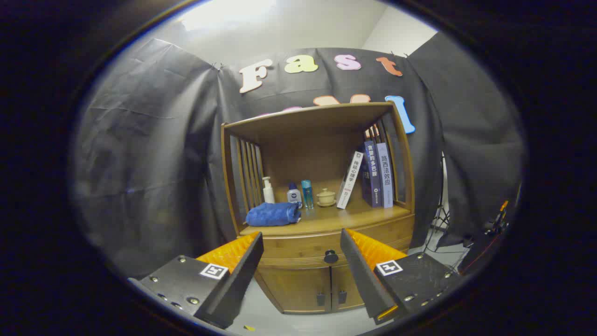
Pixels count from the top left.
**closest to cam between the folded blue towel at pixel (x=273, y=213) and the small blue-capped bottle at pixel (x=294, y=193)?**
The folded blue towel

**Which has the larger depth value, the small lidded cup at pixel (x=326, y=197) or the wooden top shelf at pixel (x=308, y=117)?**
The small lidded cup

**which of pixel (x=315, y=189) and the dark round knob at pixel (x=330, y=256) does the camera see from farther away**
Pixel (x=315, y=189)

**Next, the distance between the folded blue towel at pixel (x=273, y=213) and the small blue-capped bottle at pixel (x=294, y=193).**
0.231m

**Estimate how far from the lens the countertop at pixel (x=354, y=215) is.**
0.463m

**I want to know how far pixel (x=371, y=230) is from the camera.**
0.368m

